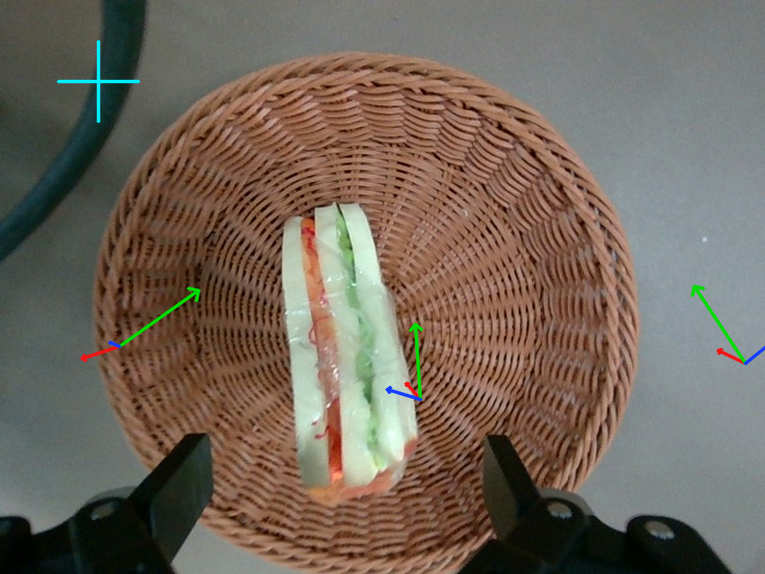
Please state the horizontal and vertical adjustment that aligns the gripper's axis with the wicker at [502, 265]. right by 8.3 cm / up by 4.9 cm
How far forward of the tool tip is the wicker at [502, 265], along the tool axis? 12.5 cm
